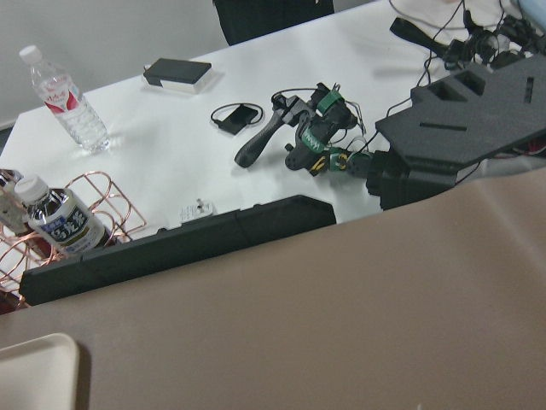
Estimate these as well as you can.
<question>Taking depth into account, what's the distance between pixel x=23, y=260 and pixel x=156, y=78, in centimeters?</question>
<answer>About 49.2 centimeters.</answer>
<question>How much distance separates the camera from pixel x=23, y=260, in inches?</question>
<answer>About 25.0 inches.</answer>
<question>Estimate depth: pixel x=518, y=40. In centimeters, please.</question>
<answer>About 68.6 centimeters.</answer>
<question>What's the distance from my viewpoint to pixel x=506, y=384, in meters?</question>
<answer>About 0.316 meters.</answer>
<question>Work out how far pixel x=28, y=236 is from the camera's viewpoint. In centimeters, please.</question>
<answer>About 54.8 centimeters.</answer>
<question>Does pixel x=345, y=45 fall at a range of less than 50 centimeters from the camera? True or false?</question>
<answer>False.</answer>
